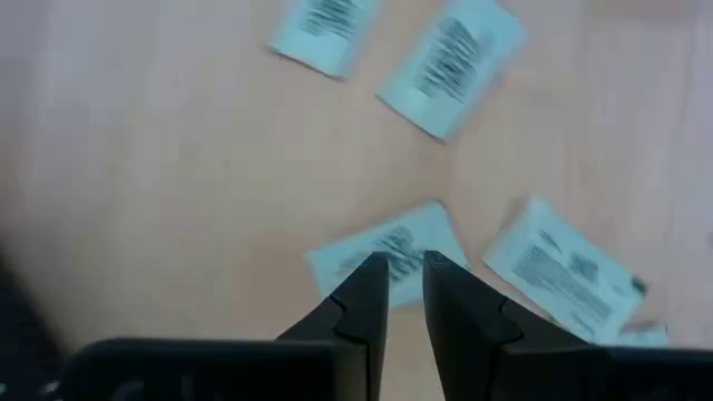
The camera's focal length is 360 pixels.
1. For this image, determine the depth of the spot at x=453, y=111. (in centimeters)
Approx. 15.5 cm.
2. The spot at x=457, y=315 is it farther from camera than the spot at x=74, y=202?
No.
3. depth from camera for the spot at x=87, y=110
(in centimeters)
Approx. 16.0 cm.
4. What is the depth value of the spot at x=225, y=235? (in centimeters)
Approx. 15.7 cm.
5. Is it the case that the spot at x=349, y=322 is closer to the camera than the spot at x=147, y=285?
Yes.
